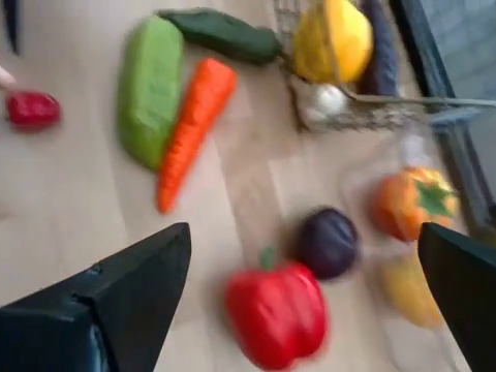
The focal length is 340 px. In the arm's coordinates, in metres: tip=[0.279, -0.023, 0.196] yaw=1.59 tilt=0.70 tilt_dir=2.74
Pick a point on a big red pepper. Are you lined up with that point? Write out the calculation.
Big red pepper: at (276, 311)
Where the gripper would land if it went straight down: (207, 267)
Gap right in the picture ≈ 0.039 m
Gap up in the picture ≈ -0.032 m
Picture right, in the arm's axes = (cos(yaw), sin(yaw)) = (cos(1.59), sin(1.59)) = (-0.019, 1.000)
Picture up, in the arm's axes = (-sin(yaw), cos(yaw)) = (-1.000, -0.019)
Move = gap right × picture right + gap up × picture up = 0.039 × (-0.019, 1.000) + (-0.032) × (-1.000, -0.019) = (0.031, 0.040) m
Target = tip + move = (0.279, -0.023) + (0.031, 0.040) = (0.310, 0.017) m
Distance to move = √(0.031² + 0.040²) = 0.051 m
Lined up (within 0.02 m)? 0.051 ≥ 0.02, so no
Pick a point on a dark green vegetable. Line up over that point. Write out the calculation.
Dark green vegetable: at (220, 34)
Where the gripper would land if it went straight down: (207, 267)
Gap right in the picture ≈ -0.007 m (measured parallel to the ground, though from here the point appears right of the landing spot)
Gap up in the picture ≈ 0.213 m
Picture right, in the arm's axes = (cos(yaw), sin(yaw)) = (cos(1.59), sin(1.59)) = (-0.019, 1.000)
Picture up, in the arm's axes = (-sin(yaw), cos(yaw)) = (-1.000, -0.019)
Move = gap right × picture right + gap up × picture up = -0.007 × (-0.019, 1.000) + 0.213 × (-1.000, -0.019) = (-0.213, -0.011) m
Target = tip + move = (0.279, -0.023) + (-0.213, -0.011) = (0.066, -0.034) m
Distance to move = √((-0.213)² + (-0.011)²) = 0.213 m
Lined up to begin with (within 0.02 m)? 0.213 ≥ 0.02, so no
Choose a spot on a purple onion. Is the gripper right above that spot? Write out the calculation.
Purple onion: at (327, 239)
Where the gripper would land if it went straight down: (207, 267)
Gap right in the picture ≈ 0.096 m
Gap up in the picture ≈ 0.025 m
Picture right, in the arm's axes = (cos(yaw), sin(yaw)) = (cos(1.59), sin(1.59)) = (-0.019, 1.000)
Picture up, in the arm's axes = (-sin(yaw), cos(yaw)) = (-1.000, -0.019)
Move = gap right × picture right + gap up × picture up = 0.096 × (-0.019, 1.000) + 0.025 × (-1.000, -0.019) = (-0.027, 0.096) m
Target = tip + move = (0.279, -0.023) + (-0.027, 0.096) = (0.252, 0.073) m
Distance to move = √((-0.027)² + 0.096²) = 0.100 m
Lined up (within 0.02 m)? 0.100 ≥ 0.02, so no
